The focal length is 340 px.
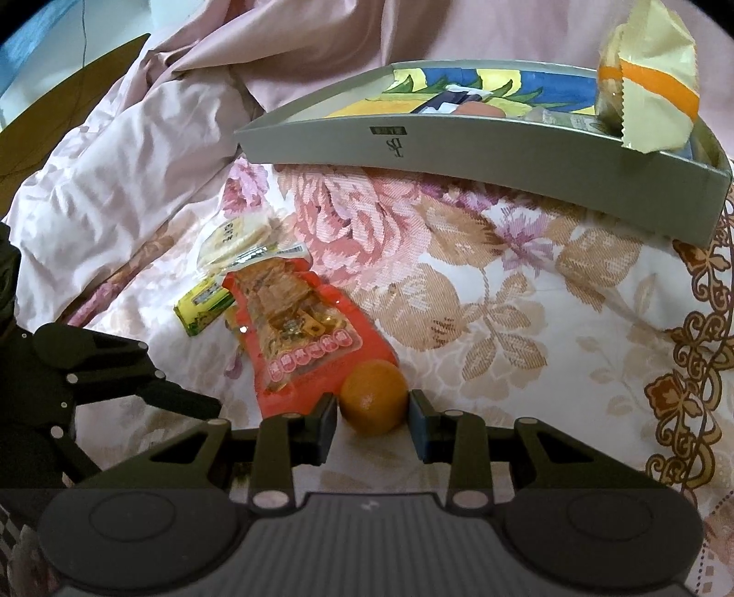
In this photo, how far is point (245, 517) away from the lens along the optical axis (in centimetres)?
4.8

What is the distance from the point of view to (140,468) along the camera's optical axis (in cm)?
5.6

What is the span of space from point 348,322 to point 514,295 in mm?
97

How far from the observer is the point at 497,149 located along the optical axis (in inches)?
5.07

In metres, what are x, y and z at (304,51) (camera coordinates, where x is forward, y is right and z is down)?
(0.340, -0.087, -0.352)

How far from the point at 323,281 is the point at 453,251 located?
9.4cm

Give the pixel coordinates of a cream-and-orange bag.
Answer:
(652, 78)

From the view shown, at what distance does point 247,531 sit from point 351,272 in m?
0.201

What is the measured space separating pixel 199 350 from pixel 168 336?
0.154ft

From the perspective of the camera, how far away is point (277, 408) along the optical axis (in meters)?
0.167

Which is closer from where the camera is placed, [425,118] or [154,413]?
[425,118]

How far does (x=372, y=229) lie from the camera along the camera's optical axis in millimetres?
239

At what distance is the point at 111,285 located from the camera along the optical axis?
33.2 cm

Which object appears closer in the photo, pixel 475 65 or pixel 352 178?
pixel 352 178

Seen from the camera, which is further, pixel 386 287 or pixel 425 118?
pixel 386 287

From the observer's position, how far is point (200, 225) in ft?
1.291

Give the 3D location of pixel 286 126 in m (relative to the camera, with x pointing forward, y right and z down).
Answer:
(0.204, -0.059, -0.133)

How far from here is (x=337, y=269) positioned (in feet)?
0.792
